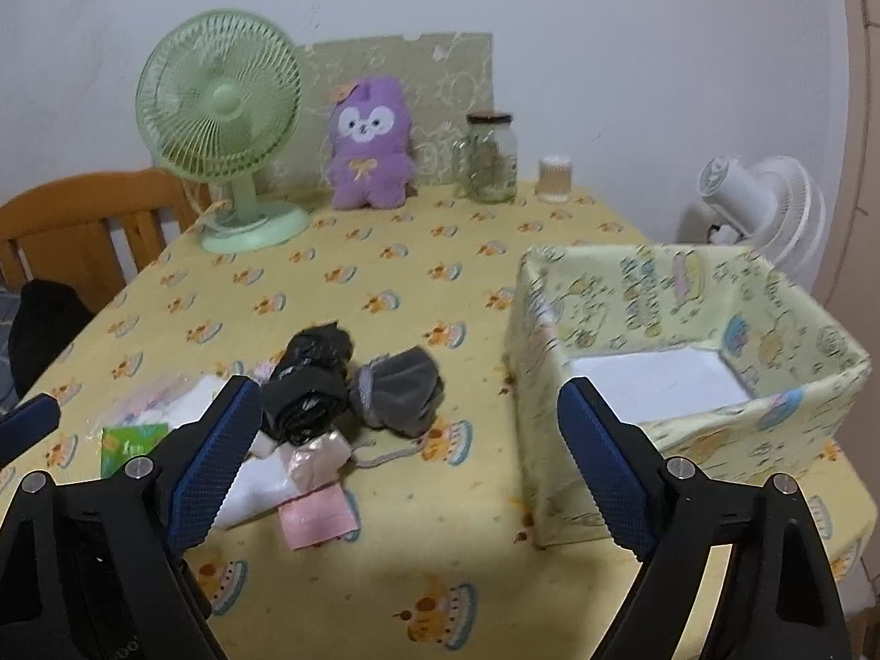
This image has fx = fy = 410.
Operator: I'm curious, is the purple plush bunny toy narrower than 3 inches?
a) No
b) Yes
Robot: a)
Operator: So in this shot, is the green desk fan at (220,84) right or left of the white fan at (756,199)?
a) right
b) left
Robot: b)
Operator: what move in the camera's directions, left/right, up/down and forward/back, gets the white fan at (756,199) to where the purple plush bunny toy at (373,165) is?
a) 27 inches to the right, 1 inch up, 3 inches forward
b) 27 inches to the left, 1 inch up, 3 inches forward
c) 27 inches to the left, 1 inch down, 3 inches forward
d) 27 inches to the right, 1 inch down, 3 inches forward
Robot: b)
